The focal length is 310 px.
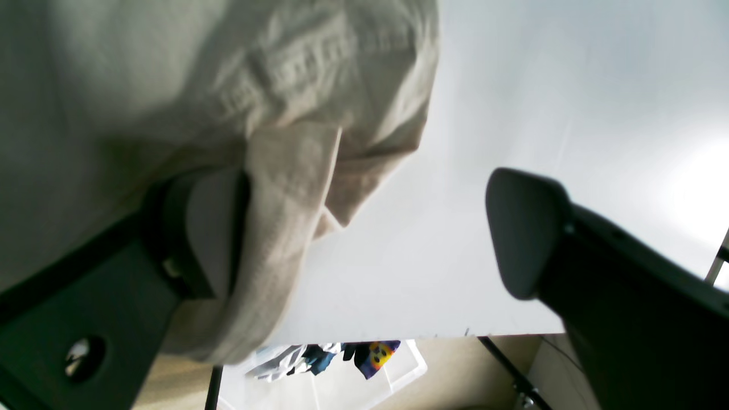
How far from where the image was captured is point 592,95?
0.191 metres

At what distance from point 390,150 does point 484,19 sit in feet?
0.262

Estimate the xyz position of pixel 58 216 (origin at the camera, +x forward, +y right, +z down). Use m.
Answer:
(0.127, -0.126, 0.004)

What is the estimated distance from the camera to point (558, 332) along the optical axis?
0.264 m

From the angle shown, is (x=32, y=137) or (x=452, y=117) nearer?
(x=32, y=137)

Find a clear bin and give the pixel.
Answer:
(364,364)

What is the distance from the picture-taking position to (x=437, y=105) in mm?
164

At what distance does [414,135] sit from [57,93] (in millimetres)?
146

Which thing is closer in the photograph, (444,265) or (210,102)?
(210,102)

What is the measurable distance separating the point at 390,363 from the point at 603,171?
917 mm

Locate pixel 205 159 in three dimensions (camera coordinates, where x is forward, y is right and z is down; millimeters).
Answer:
(135, -69, -20)

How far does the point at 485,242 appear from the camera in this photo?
0.208 m

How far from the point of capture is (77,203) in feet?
0.415

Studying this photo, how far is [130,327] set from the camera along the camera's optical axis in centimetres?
6.1

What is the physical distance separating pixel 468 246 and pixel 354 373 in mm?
979

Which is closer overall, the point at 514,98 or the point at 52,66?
the point at 52,66

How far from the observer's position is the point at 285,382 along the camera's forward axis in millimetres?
977

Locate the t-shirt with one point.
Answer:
[284, 216]

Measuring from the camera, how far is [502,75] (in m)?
0.169
